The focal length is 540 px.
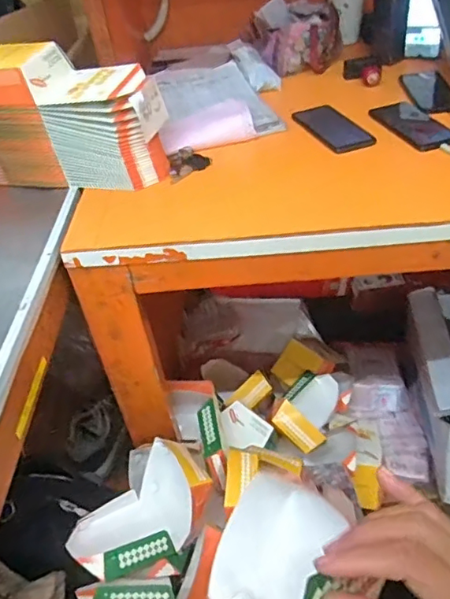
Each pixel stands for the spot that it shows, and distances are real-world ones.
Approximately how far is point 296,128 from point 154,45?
0.510 metres

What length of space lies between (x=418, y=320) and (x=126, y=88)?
814 mm

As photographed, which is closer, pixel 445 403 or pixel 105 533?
pixel 105 533

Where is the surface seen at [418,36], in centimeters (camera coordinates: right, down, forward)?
(40.2, -54.8, 109.8)

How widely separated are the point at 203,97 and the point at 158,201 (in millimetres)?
331

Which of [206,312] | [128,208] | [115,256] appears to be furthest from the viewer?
[206,312]

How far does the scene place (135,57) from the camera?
1.214 meters

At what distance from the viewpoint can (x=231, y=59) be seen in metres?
1.134

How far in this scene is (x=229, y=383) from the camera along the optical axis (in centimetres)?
123.9

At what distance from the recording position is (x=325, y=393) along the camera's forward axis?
3.817 feet

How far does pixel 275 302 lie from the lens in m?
1.552

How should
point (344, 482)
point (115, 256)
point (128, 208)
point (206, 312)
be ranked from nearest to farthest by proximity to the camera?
point (115, 256) → point (128, 208) → point (344, 482) → point (206, 312)

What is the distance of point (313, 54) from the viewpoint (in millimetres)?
1070

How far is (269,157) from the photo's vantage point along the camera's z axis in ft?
2.806

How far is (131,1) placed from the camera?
1148 millimetres

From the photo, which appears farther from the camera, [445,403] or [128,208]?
[445,403]

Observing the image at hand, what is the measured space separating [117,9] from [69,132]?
55.4 centimetres

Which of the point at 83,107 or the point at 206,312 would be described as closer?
the point at 83,107

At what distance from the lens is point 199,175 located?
0.825m

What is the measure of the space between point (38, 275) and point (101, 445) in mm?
730

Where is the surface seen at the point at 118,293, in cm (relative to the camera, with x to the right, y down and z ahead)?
(-14.4, -0.8, 73.7)

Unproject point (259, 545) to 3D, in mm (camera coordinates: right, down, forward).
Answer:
(27, 191, 422)

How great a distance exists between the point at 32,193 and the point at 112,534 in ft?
1.721
